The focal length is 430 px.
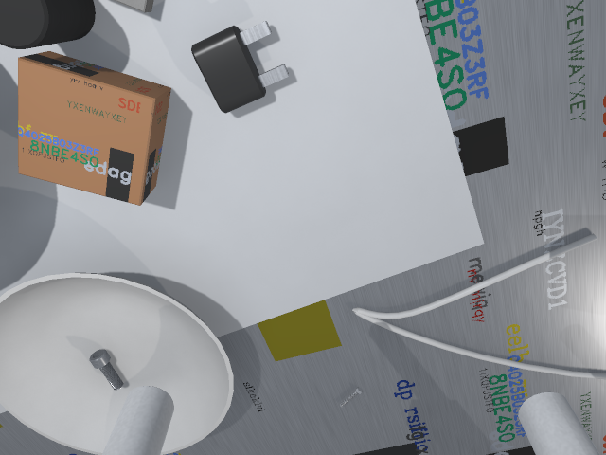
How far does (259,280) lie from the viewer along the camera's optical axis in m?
0.296

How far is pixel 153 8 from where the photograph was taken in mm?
219

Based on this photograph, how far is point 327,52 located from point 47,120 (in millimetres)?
146

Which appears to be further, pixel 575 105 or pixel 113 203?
pixel 113 203

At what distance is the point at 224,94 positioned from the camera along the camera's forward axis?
22.4 centimetres

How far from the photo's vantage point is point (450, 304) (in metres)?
0.307

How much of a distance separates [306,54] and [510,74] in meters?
0.111

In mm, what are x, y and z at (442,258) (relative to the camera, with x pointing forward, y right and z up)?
(289, 93, -21)

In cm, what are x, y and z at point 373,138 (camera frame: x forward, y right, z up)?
(25.0, 4.1, 5.1)

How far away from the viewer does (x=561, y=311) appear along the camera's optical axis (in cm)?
31.0

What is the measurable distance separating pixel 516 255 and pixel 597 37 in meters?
0.133

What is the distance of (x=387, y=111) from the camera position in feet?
0.796

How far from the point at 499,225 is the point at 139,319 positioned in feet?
0.828

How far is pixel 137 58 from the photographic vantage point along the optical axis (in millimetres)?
230

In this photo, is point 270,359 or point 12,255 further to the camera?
point 270,359

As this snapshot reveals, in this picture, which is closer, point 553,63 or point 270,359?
point 553,63

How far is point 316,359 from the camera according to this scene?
0.332 meters
